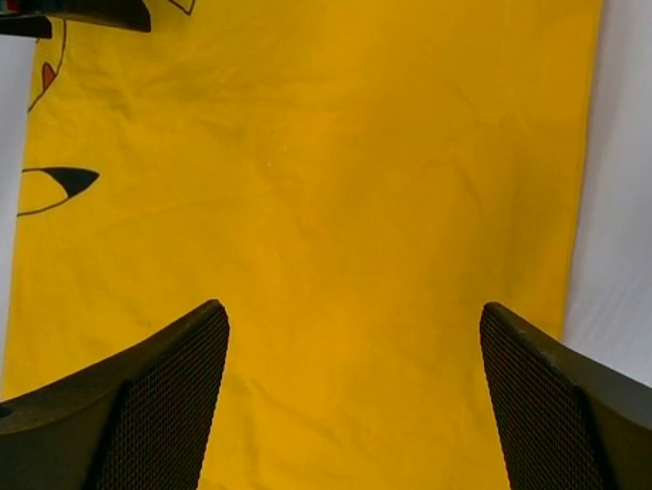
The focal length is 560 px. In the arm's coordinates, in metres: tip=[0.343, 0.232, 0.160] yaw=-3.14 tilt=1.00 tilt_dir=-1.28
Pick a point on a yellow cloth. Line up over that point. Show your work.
Yellow cloth: at (335, 148)
Where the gripper would land: (468, 302)
Gap right in the picture ~ -0.072 m
Gap up in the picture ~ 0.082 m
Picture right, in the arm's axes = (cos(yaw), sin(yaw)) = (cos(-3.14), sin(-3.14)) = (-1.000, -0.002)
Picture up, in the arm's axes = (-sin(yaw), cos(yaw)) = (0.002, -1.000)
Move = gap right * picture right + gap up * picture up = -0.072 * (-1.000, -0.002) + 0.082 * (0.002, -1.000) = (0.072, -0.082) m
Goal = tip + move = (0.343, 0.232) + (0.072, -0.082) = (0.415, 0.150) m
Length of the move = sqrt(0.072**2 + (-0.082)**2) = 0.109 m
Lined up to begin with (within 0.02 m)? 0.109 >= 0.02, so no
